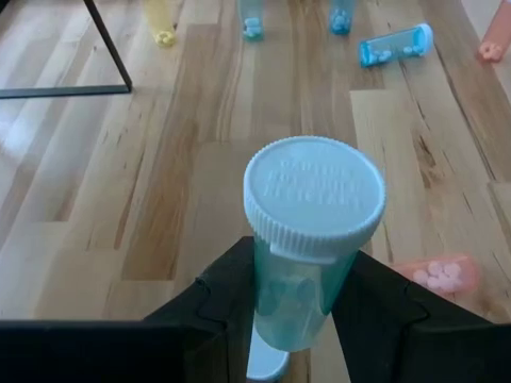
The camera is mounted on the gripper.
To place the blue bottle at [408, 43] at the pink bottle at [508, 31], the robot would have to move it horizontally to the right in the image.
toward the white cap at [313, 182], the camera-relative depth direction for the blue bottle at [408, 43]: closer
compared to the blue bottle at [408, 43], the white cap at [313, 182] is more to the left in this shot.
